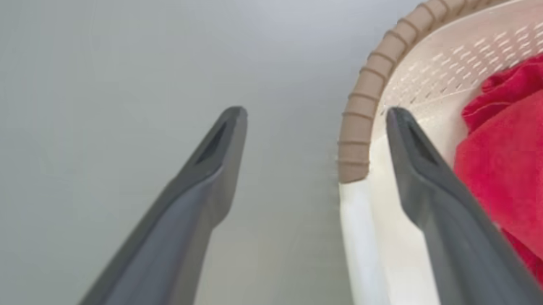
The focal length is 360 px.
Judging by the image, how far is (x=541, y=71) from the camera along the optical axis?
18.8 centimetres

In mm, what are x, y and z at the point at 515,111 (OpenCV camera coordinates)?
(130, -21, 176)

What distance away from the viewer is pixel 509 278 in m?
0.06

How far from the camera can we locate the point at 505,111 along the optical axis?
18.3 centimetres

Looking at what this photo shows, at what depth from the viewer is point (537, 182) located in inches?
6.42

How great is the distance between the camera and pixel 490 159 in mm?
184

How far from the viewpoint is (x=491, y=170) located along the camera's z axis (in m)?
0.18

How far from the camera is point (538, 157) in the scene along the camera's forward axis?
0.16 m

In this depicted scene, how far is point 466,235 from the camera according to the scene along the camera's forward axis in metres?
0.07

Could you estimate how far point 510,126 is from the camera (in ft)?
0.57
